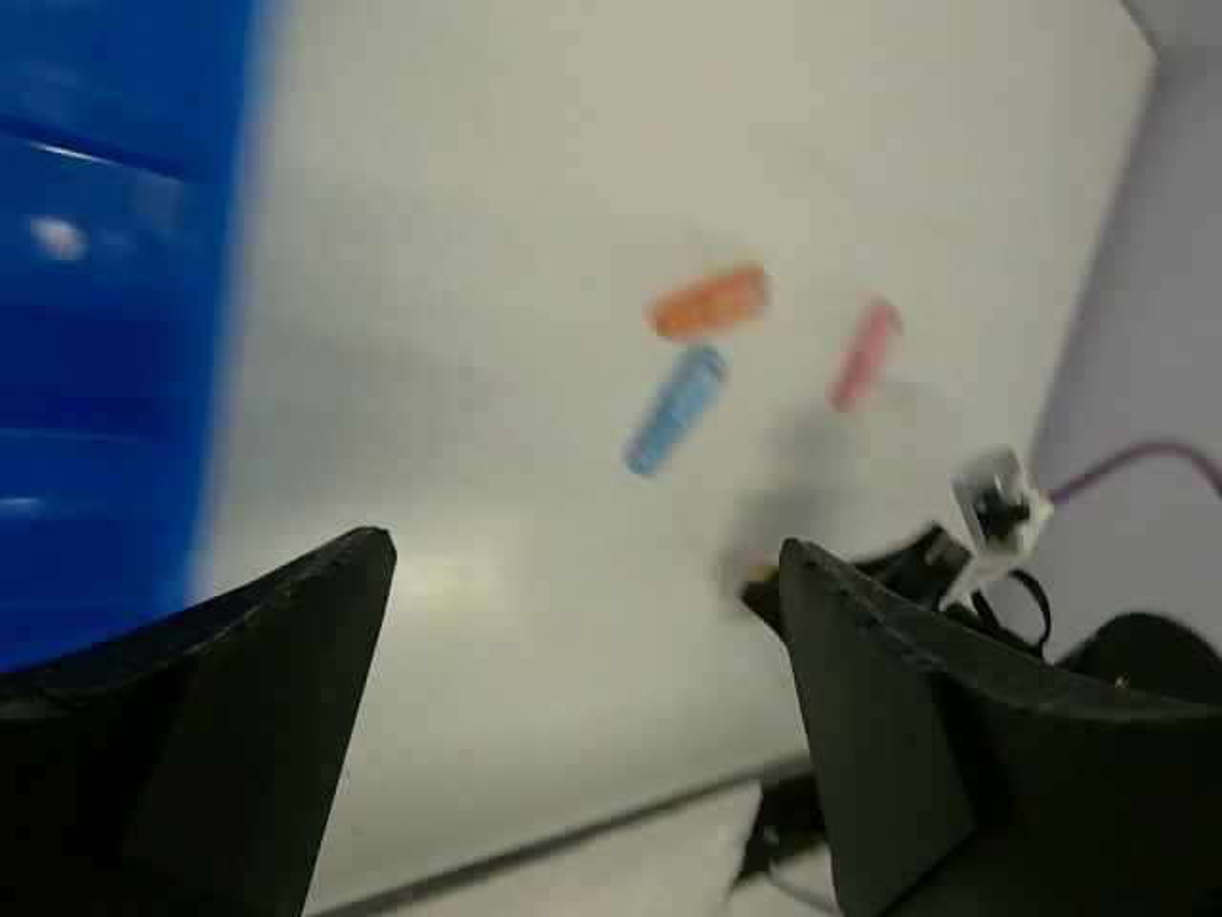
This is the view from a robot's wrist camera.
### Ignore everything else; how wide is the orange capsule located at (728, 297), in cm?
roughly 2.9 cm

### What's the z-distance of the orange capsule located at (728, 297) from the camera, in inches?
It's roughly 17.1 in from the lens.

